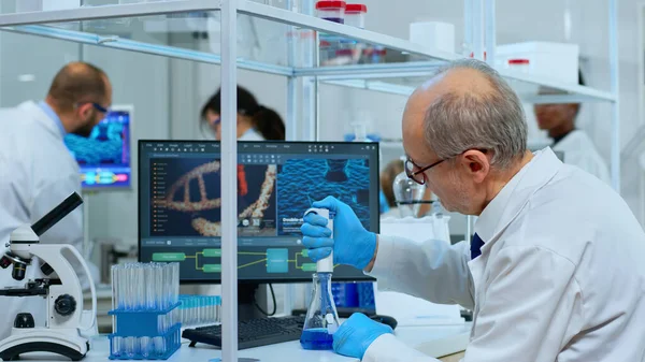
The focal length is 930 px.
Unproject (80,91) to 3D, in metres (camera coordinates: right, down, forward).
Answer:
(-1.00, -0.37, 3.82)

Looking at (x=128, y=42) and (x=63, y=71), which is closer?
(x=128, y=42)

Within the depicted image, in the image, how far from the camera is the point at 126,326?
6.06 ft

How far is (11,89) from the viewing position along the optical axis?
18.4 ft

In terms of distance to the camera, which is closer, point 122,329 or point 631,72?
point 122,329

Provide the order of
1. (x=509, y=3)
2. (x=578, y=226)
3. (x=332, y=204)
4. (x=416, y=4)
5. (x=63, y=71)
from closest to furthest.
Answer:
(x=578, y=226)
(x=332, y=204)
(x=416, y=4)
(x=63, y=71)
(x=509, y=3)

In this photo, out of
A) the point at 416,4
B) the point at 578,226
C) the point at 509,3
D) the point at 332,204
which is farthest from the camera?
the point at 509,3

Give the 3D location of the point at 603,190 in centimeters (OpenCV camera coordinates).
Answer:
(52, 2, 171)

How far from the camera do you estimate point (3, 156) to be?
10.2 feet

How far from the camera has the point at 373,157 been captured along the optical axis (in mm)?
2412

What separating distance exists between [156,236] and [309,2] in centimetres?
70

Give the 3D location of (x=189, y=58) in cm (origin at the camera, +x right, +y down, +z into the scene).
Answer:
(-36, -33, 252)

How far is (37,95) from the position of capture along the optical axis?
567 centimetres

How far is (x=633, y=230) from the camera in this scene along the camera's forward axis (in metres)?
1.67

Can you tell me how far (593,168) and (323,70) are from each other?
2020 mm

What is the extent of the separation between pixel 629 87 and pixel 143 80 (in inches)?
121

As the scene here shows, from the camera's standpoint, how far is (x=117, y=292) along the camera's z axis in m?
1.87

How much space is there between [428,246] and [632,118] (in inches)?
128

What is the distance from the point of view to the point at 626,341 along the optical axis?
1593 mm

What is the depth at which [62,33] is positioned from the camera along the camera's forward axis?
2.24 meters

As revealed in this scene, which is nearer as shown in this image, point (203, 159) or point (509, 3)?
point (203, 159)

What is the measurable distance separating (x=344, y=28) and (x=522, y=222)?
0.59m

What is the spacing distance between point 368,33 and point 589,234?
697 mm
